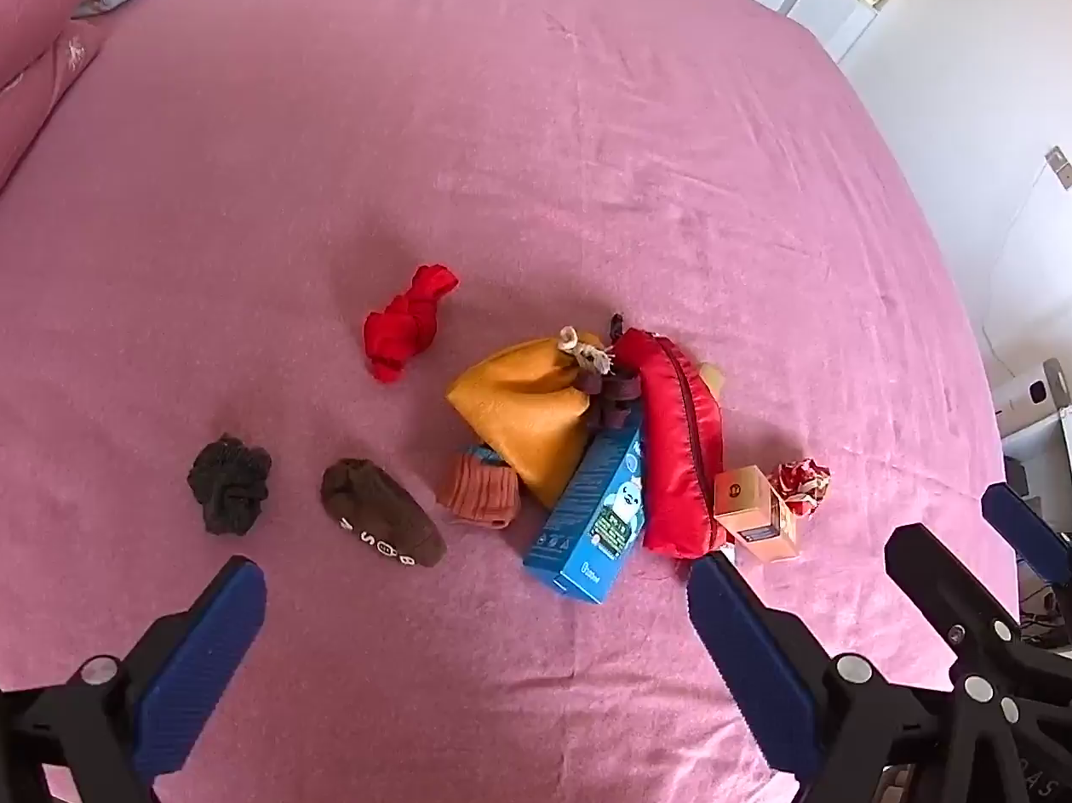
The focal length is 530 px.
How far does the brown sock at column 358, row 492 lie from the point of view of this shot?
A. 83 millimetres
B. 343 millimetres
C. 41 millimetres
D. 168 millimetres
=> B
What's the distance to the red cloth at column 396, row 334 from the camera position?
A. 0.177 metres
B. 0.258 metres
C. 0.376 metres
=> C
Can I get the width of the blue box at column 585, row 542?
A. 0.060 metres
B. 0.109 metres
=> A
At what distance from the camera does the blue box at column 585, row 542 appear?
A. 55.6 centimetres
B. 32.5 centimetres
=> B
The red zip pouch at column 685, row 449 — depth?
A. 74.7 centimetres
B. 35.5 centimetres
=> B
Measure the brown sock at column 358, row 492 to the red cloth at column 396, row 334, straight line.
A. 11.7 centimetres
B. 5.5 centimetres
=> A
